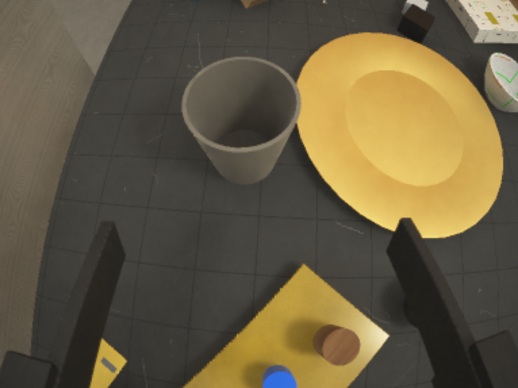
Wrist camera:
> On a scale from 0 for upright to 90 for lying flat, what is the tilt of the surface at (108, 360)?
About 90 deg.
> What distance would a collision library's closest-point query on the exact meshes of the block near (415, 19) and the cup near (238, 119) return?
About 24.3 centimeters.
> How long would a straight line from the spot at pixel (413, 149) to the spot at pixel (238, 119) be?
About 17.3 centimeters.
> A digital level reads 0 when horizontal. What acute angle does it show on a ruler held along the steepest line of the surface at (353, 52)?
About 9 deg.
